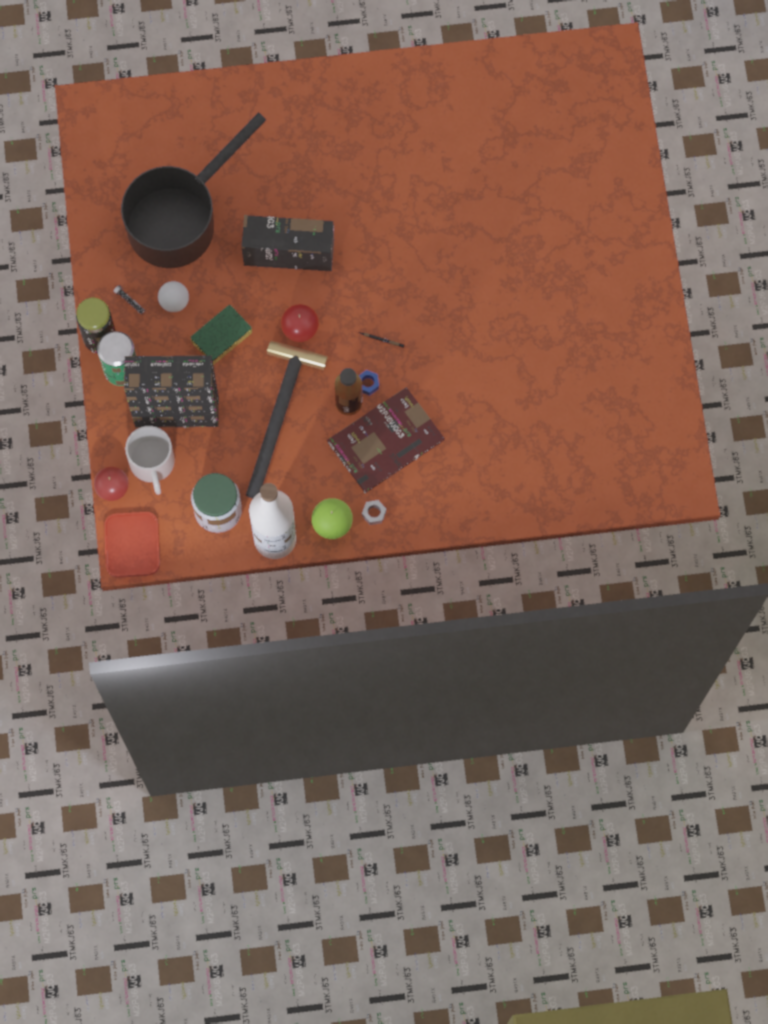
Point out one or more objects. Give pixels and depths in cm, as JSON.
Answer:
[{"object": "bottle", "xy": [272, 522], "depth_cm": 433.0}, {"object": "can", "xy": [115, 355], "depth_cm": 450.5}]

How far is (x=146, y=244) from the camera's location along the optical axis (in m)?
4.69

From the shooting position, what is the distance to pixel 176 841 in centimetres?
531.2

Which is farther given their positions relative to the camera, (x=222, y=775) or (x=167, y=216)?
(x=222, y=775)

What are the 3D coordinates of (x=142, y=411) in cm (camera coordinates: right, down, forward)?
(-43.7, -18.2, 450.4)

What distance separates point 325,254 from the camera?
460.3 cm

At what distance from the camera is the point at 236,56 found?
5831 mm

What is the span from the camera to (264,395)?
461.4 centimetres

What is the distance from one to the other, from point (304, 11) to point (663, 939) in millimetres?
2306

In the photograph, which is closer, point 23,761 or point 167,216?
point 167,216

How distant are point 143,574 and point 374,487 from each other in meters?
0.45

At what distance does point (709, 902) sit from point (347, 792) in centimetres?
80.5

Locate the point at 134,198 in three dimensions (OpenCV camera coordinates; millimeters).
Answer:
(-470, -591, 4685)

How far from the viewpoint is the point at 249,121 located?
4.64m

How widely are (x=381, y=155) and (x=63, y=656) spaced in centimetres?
138.8

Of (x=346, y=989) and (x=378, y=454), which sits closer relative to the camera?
(x=378, y=454)

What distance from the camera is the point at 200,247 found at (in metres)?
4.65

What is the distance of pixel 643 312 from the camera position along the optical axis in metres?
4.67
